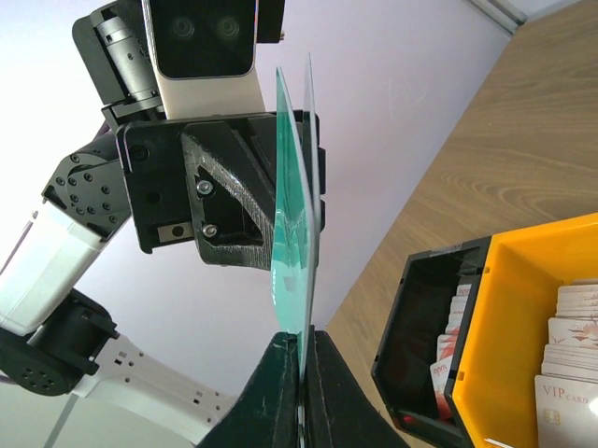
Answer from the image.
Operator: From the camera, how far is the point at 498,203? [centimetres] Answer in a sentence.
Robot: The point at 498,203 sits 45.2 centimetres from the camera.
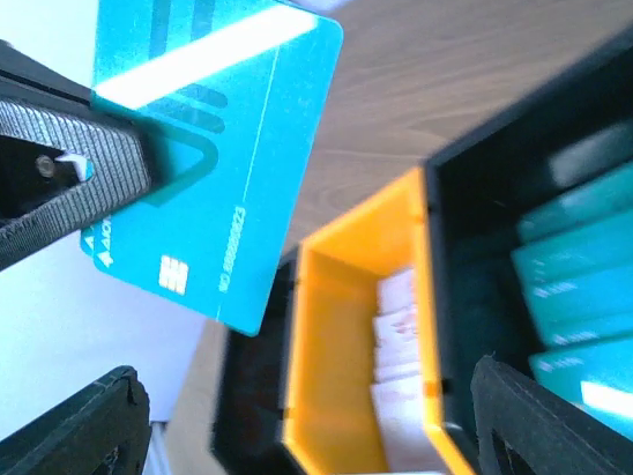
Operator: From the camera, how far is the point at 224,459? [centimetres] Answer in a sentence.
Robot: The point at 224,459 sits 36.1 centimetres from the camera.
